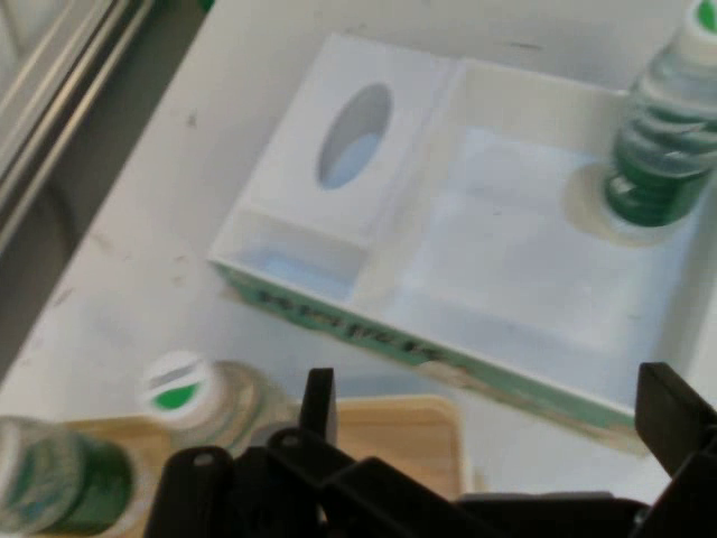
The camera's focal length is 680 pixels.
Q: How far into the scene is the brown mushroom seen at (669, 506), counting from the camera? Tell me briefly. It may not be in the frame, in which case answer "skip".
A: skip
